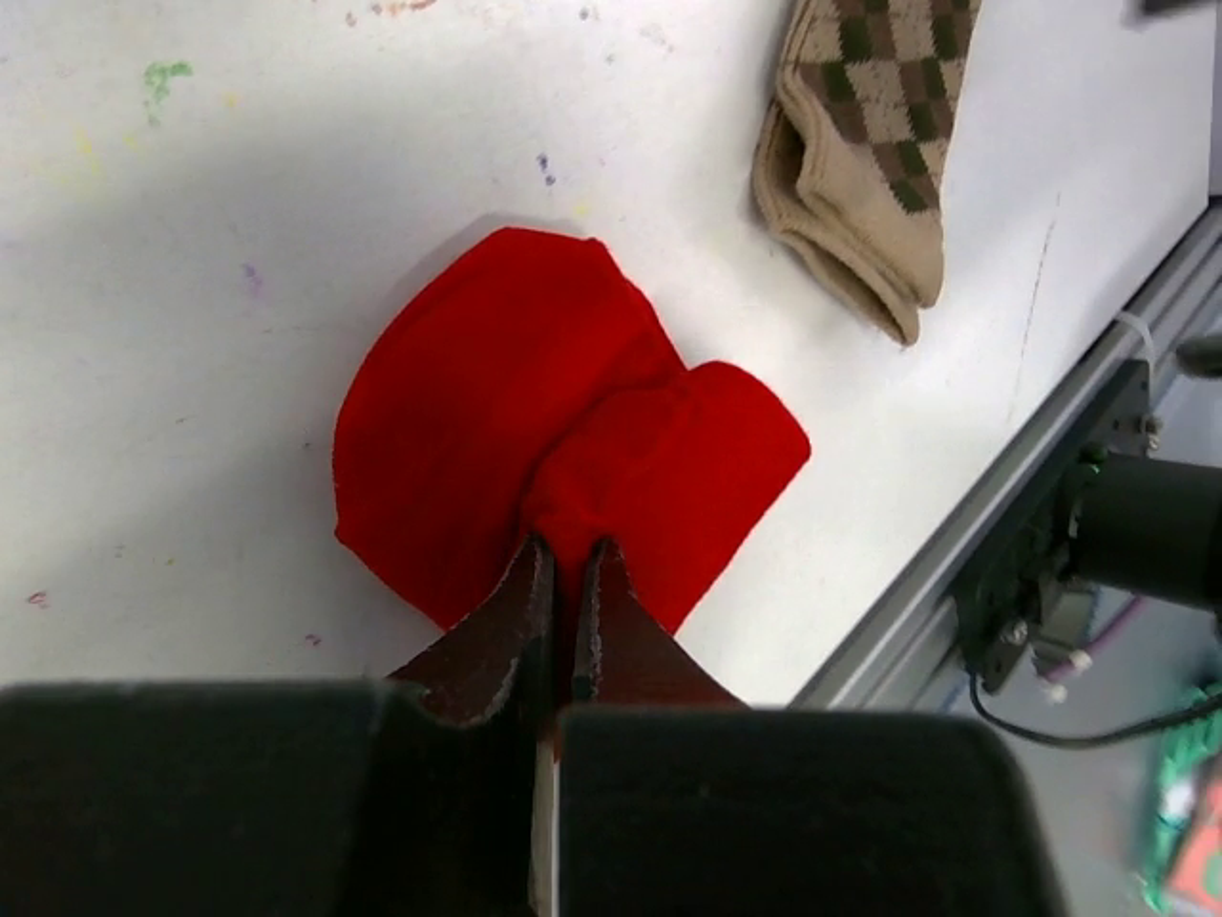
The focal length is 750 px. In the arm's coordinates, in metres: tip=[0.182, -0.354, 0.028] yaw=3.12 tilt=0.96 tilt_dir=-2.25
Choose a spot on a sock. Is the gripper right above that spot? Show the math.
Sock: pixel (524, 400)
Spot straight below the gripper: (522, 531)
Gap right in the picture ≈ -0.008 m
Gap up in the picture ≈ 0.030 m
Picture right, in the arm's axes = (cos(yaw), sin(yaw)) = (cos(3.12), sin(3.12)) = (-1.000, 0.022)
Picture up, in the arm's axes = (-sin(yaw), cos(yaw)) = (-0.022, -1.000)
Move = gap right · picture right + gap up · picture up = -0.008 · (-1.000, 0.022) + 0.030 · (-0.022, -1.000) = (0.007, -0.030) m
Goal = tip + move = (0.182, -0.354) + (0.007, -0.030) = (0.189, -0.384) m
Distance to move = √(0.007² + (-0.030)²) = 0.031 m
Lined up (within 0.02 m)? 0.031 ≥ 0.02, so no
